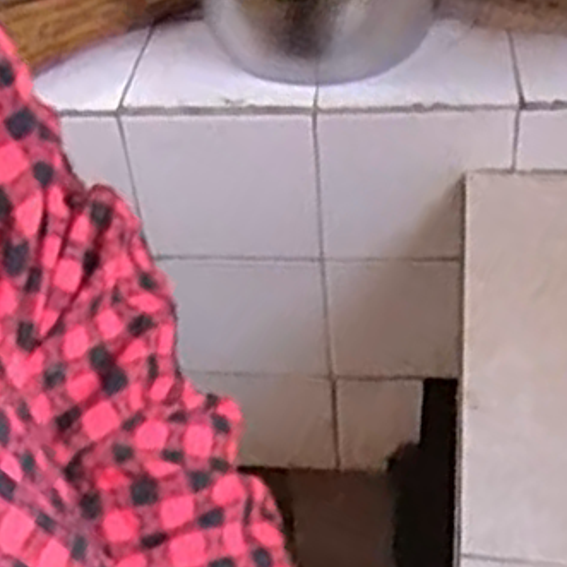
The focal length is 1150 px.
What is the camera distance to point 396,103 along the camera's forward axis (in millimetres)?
853

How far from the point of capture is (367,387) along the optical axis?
3.515 feet

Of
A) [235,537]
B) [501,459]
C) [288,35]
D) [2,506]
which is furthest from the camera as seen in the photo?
[288,35]

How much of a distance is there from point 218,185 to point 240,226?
0.137 feet

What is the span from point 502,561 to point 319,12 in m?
0.42

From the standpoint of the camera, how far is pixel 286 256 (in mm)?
973

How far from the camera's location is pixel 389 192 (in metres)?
0.90

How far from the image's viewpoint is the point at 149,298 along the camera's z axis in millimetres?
387

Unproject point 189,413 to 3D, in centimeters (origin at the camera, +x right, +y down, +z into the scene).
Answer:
(-3.1, 4.3, 37.7)

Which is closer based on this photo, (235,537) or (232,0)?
(235,537)

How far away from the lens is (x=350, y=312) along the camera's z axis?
100.3 centimetres

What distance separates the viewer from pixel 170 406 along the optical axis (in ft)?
1.22

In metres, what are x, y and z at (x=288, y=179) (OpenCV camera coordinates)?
(0.004, -0.083, 0.917)

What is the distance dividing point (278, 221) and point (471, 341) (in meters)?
0.25

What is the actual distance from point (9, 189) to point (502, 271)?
1.794 ft

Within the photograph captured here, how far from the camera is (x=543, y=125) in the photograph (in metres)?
0.85

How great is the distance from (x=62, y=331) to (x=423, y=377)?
0.74m

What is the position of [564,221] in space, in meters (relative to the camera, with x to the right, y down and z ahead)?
(0.208, -0.046, 0.858)

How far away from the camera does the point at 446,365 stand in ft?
3.44

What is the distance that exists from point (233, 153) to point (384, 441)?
1.174 feet

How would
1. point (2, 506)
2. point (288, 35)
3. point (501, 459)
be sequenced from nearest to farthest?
point (2, 506)
point (501, 459)
point (288, 35)

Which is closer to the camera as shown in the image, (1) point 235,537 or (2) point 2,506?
(2) point 2,506

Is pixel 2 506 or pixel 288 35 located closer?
pixel 2 506
